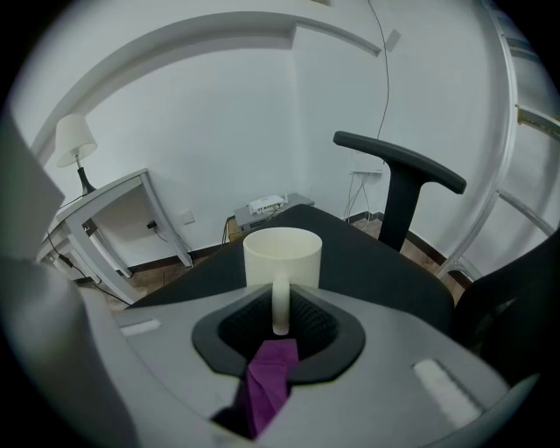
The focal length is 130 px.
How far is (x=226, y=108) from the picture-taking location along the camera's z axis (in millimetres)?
525

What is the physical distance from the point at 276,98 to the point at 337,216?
2.957 ft

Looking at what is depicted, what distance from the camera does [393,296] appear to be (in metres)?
0.14

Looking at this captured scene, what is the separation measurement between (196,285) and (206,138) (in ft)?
2.34

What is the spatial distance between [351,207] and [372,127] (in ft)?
2.03

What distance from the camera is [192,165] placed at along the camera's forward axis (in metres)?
0.61

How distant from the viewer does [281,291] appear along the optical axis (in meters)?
0.10

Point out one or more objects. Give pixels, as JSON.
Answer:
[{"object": "cup", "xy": [282, 257]}, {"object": "purple cloth", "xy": [270, 381]}]

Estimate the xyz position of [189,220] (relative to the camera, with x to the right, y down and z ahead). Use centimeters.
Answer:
(-61.0, 0.4, 75.6)

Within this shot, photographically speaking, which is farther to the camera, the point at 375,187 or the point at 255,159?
the point at 375,187

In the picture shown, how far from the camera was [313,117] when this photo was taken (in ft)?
2.13

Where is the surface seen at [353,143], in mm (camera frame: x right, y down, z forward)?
(121, -132, 192)

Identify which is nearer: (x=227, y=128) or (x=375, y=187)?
(x=227, y=128)

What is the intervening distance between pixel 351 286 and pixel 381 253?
8.9 cm

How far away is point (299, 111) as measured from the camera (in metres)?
0.63

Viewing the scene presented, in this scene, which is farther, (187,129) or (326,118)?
(326,118)

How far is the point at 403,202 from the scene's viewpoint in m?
0.18

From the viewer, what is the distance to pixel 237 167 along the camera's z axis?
0.70 meters
